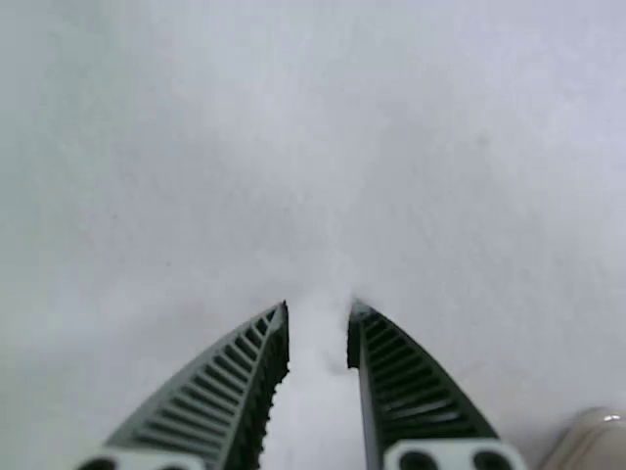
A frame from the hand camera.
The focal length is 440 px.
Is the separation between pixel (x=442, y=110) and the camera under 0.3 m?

yes

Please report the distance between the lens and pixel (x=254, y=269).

roughly 147 mm

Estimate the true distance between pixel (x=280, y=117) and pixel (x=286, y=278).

roughly 53 mm

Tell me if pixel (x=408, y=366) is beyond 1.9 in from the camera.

yes

